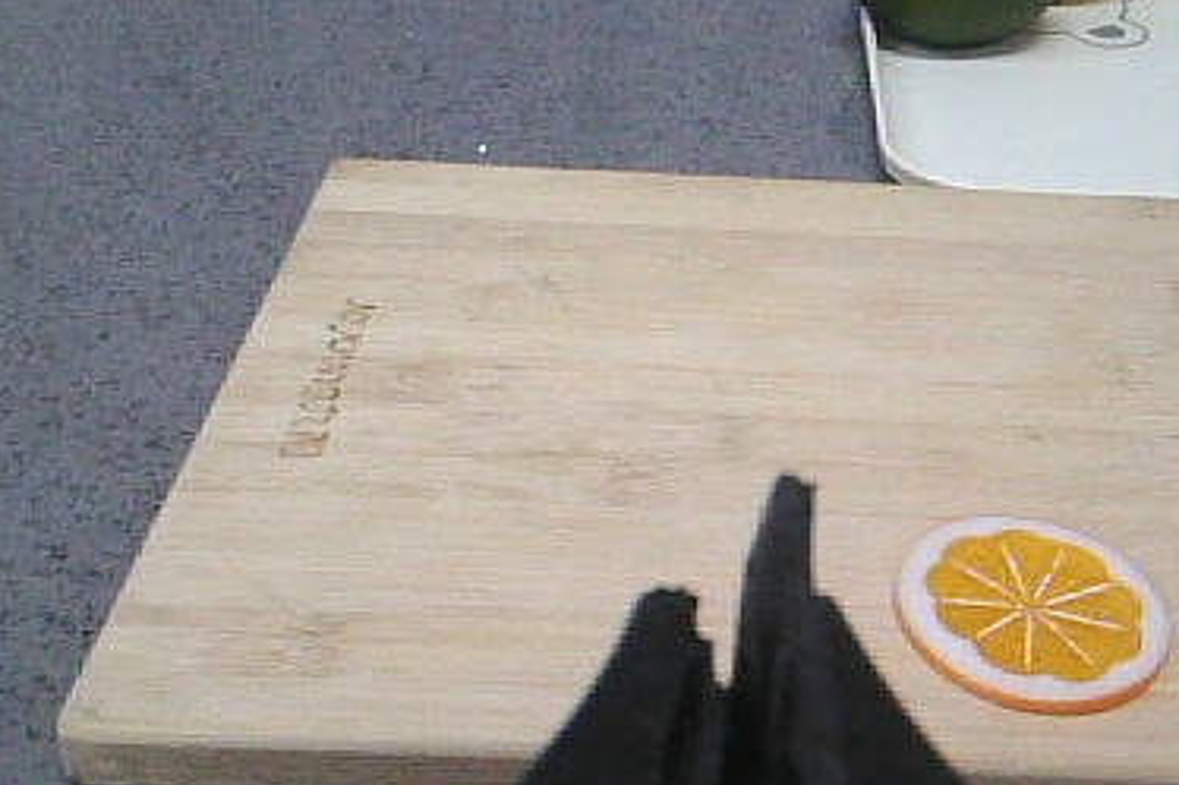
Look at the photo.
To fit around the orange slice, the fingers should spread 0.058 m.
